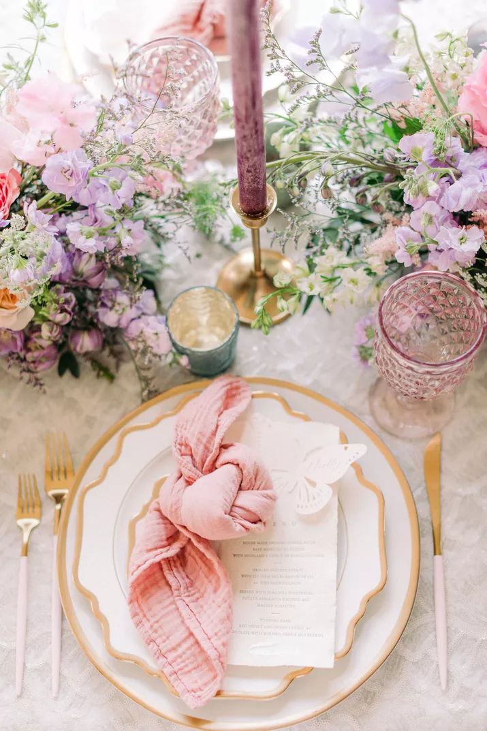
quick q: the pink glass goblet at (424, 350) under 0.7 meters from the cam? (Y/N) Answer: N
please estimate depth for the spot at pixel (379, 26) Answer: The depth is 0.877 meters.
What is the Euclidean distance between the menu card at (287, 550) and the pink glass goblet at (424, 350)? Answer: roughly 0.217 meters
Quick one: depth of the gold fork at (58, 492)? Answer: Roughly 0.970 meters.
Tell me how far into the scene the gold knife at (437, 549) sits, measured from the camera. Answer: 0.931 meters.
